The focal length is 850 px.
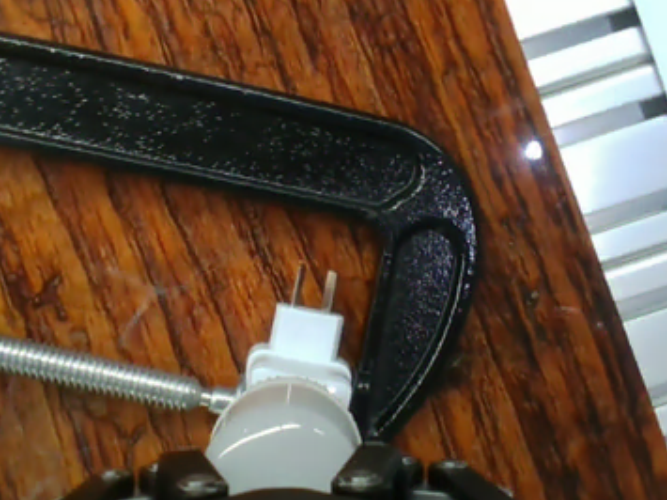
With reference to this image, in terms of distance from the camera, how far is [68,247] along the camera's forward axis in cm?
35.0

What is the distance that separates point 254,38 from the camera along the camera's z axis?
35.4cm

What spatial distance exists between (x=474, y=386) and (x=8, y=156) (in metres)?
0.219

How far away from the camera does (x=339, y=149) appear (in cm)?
34.7

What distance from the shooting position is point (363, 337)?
35.8 centimetres

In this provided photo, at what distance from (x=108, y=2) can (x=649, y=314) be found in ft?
0.870

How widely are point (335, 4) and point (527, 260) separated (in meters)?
0.136

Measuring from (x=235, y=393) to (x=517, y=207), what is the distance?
0.142 metres

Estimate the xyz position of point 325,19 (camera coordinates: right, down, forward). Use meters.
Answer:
(-0.003, -0.097, 0.356)

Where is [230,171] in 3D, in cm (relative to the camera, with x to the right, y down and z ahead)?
(-4.2, -3.2, 34.3)

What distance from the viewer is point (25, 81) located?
335 millimetres

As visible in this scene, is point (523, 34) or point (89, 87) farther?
point (523, 34)

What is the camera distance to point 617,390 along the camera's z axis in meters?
0.373

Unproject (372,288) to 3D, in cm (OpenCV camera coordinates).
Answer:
(1.6, 1.6, 34.7)

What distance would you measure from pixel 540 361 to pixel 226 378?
13.4 centimetres

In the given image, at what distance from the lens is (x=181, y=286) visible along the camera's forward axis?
355mm

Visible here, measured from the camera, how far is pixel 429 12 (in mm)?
359

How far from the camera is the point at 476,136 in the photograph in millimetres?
363

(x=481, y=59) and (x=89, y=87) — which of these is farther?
(x=481, y=59)

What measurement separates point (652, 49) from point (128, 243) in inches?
9.34
